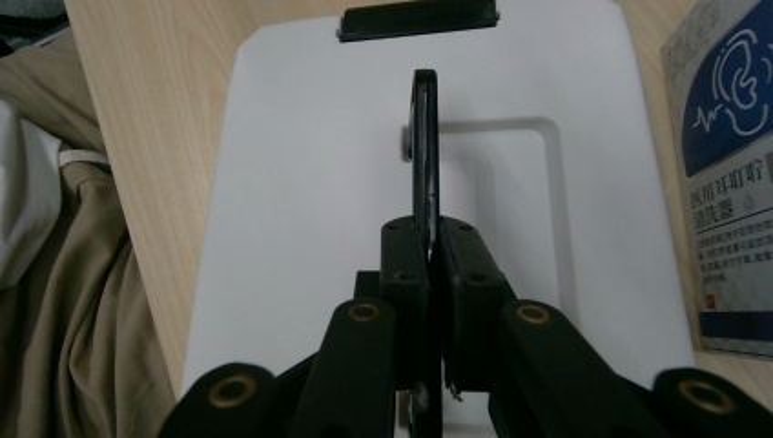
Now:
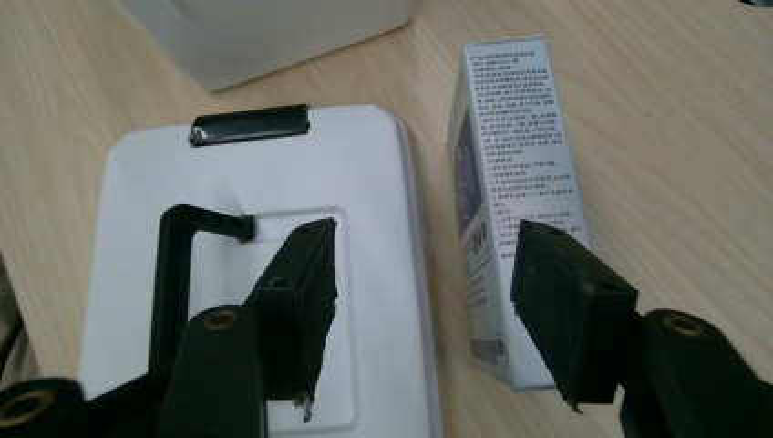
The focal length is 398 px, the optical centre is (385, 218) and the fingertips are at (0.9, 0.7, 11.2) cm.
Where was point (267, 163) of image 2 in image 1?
[441, 63]
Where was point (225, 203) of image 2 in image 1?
[384, 113]
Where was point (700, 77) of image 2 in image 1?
out of view
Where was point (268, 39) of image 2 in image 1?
out of view
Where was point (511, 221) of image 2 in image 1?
out of view
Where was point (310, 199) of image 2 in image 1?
[505, 109]
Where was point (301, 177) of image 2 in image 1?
[489, 81]
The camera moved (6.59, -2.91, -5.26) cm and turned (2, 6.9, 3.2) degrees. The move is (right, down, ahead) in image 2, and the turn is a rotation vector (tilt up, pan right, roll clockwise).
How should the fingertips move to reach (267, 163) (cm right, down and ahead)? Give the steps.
In image 1: (441, 63)
Lens distortion: small
With the camera's turn undone = (441, 63) rotated by (-2, -6.9, -3.2) degrees = (384, 79)
Parallax in x = 384 - 267 = 117 px
Pixels from centre = 384 - 385 = -1 px
Depth = (focal length * move right - pixels from centre * move ahead) / parallax = (398 * 6.59 - (-1) * (-5.26)) / 117 = (2622.82 - 5.26) / 117 = 2617.56 / 117 = 22.4 cm
Right of the camera = (x - centre x) * depth / focal length = (267 - 385) * 22.4 / 398 = -6.6 cm
Down from the camera = (y - centre y) * depth / focal length = (163 - 218) * 22.4 / 398 = -3.1 cm
Offset = (right, down, depth) - fingertips = (-6.6, -3.1, 22.4) - (0.9, 0.7, 11.2) = (-7.5, -3.8, 11.2) cm
Between the fingers? no
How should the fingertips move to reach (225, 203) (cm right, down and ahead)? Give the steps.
In image 1: (384, 113)
Lens distortion: small
With the camera's turn undone = (384, 113) rotated by (-2, -6.9, -3.2) degrees = (331, 128)
Parallax in x = 331 - 225 = 106 px
Pixels from centre = 331 - 385 = -54 px
Depth = (focal length * move right - pixels from centre * move ahead) / parallax = (398 * 6.59 - (-54) * (-5.26)) / 106 = (2622.82 - 284.04) / 106 = 2338.78 / 106 = 22.1 cm
Right of the camera = (x - centre x) * depth / focal length = (225 - 385) * 22.1 / 398 = -8.9 cm
Down from the camera = (y - centre y) * depth / focal length = (203 - 218) * 22.1 / 398 = -0.8 cm
Offset = (right, down, depth) - fingertips = (-8.9, -0.8, 22.1) - (0.9, 0.7, 11.2) = (-9.8, -1.5, 10.9) cm
Between the fingers? no
